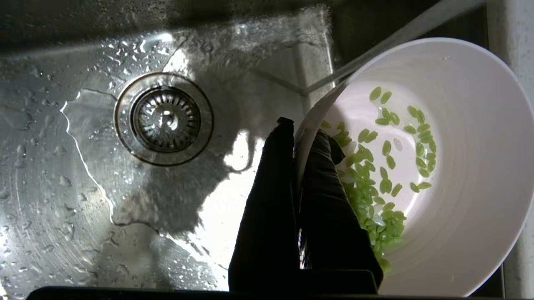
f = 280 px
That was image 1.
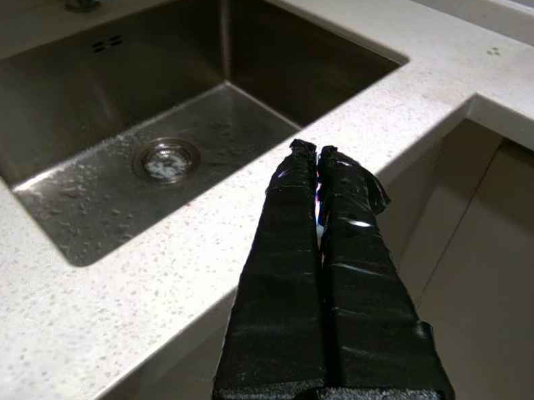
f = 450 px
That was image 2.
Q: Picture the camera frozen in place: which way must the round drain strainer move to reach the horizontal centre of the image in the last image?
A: right
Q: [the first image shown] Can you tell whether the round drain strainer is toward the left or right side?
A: left
